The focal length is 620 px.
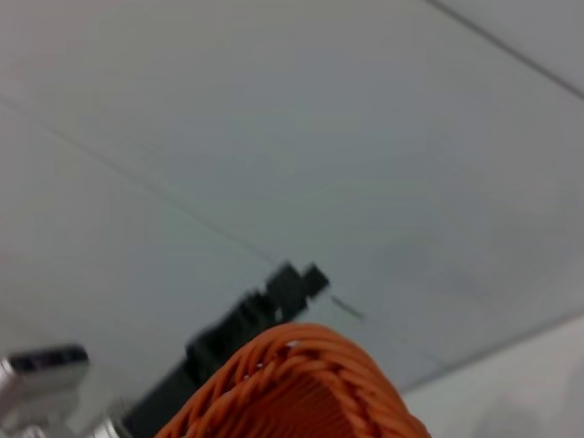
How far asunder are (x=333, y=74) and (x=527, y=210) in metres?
0.18

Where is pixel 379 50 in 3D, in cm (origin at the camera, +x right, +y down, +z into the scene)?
(5.9, -11.4, 42.2)

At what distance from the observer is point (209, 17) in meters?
0.47

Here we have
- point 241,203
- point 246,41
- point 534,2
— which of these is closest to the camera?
point 534,2

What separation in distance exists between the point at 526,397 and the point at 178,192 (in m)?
0.39

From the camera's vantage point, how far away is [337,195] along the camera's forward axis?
21.71 inches

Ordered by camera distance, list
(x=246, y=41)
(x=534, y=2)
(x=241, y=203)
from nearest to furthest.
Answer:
(x=534, y=2)
(x=246, y=41)
(x=241, y=203)

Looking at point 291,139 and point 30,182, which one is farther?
point 30,182

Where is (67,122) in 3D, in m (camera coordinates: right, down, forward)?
(-0.229, -0.099, 0.642)

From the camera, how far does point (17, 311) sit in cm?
104.5

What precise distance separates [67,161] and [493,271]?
461 mm

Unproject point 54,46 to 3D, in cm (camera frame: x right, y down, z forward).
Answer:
(-21.4, -15.5, 56.9)

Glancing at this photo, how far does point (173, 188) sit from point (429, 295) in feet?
0.93

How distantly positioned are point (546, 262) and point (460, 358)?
20.4 cm

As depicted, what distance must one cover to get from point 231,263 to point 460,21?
406 mm

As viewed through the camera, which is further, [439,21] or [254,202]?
[254,202]

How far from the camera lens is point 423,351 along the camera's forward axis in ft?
2.25

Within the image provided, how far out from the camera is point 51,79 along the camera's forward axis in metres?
0.60

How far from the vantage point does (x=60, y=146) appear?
26.59 inches

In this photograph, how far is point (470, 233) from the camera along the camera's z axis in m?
0.51

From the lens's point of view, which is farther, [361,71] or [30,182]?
[30,182]

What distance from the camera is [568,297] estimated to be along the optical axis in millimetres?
525

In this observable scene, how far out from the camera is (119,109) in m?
0.59
